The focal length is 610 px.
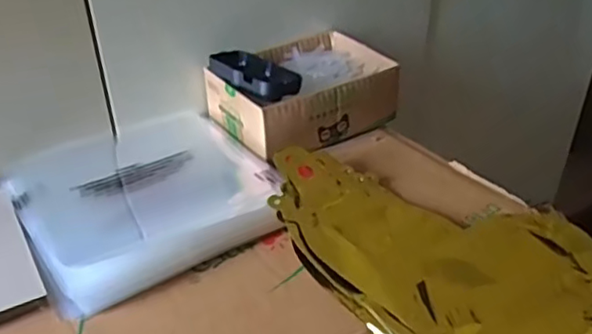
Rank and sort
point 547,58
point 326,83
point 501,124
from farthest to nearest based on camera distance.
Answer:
1. point 501,124
2. point 547,58
3. point 326,83

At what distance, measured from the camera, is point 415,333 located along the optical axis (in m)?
0.453

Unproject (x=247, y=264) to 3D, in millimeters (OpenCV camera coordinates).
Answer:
(-42, 84, 526)

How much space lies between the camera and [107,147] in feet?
2.378

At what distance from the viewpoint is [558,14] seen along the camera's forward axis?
4.907 ft

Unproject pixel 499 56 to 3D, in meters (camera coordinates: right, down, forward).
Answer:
(0.563, -0.305, 1.691)

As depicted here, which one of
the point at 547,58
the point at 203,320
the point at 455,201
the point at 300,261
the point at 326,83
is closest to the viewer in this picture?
the point at 203,320

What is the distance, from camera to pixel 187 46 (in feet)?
2.616

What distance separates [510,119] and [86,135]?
4.205 feet

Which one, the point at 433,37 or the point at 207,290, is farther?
the point at 433,37

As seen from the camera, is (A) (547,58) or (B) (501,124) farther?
(B) (501,124)

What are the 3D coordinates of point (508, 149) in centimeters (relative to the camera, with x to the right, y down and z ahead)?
(60.8, -5.0, 174.5)

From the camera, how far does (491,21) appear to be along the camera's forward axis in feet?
5.442

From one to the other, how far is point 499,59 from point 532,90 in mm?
136

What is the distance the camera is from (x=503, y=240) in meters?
0.536

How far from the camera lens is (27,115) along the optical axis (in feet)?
2.484

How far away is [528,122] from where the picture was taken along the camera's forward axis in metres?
1.662

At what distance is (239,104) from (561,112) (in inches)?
46.15

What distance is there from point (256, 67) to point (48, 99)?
0.910ft

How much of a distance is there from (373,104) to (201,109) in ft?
0.664

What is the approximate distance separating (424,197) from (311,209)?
129mm

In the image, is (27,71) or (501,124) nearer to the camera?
(27,71)

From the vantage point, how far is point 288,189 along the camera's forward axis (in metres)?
0.557
